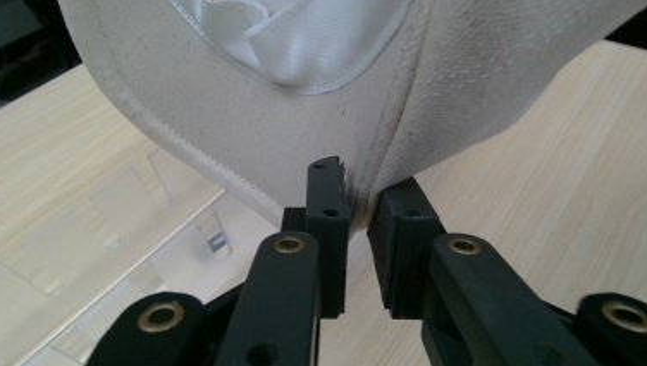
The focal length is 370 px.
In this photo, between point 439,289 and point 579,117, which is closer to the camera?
point 439,289

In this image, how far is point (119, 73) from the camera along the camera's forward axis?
0.181m

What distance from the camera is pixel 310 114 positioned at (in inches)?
6.38

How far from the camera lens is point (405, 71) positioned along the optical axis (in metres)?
0.081

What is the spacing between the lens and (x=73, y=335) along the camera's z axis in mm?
160

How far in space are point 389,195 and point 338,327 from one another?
0.144m

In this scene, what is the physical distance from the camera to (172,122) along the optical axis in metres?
0.183

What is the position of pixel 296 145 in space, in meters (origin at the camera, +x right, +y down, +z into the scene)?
(-0.012, -0.017, 0.165)

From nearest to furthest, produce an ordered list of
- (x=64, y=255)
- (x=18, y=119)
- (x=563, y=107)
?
(x=64, y=255) → (x=563, y=107) → (x=18, y=119)

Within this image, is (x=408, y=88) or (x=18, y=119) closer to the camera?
(x=408, y=88)

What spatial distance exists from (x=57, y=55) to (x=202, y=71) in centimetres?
184.5

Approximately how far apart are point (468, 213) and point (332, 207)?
7.54 inches

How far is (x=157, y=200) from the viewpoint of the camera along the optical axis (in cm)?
24.8

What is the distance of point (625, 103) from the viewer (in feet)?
0.988

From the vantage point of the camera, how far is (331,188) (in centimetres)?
9.9

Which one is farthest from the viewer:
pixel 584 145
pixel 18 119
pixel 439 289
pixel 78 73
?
pixel 78 73

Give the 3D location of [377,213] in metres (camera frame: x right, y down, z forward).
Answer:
(0.015, 0.009, 0.103)

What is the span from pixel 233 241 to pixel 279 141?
0.307 feet

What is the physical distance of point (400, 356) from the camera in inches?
7.92

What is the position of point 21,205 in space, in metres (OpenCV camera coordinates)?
(-0.244, 0.018, 0.304)

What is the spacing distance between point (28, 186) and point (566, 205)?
1.374 feet

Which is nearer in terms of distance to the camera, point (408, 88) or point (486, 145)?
point (408, 88)

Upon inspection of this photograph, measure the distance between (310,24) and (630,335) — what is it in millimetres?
142
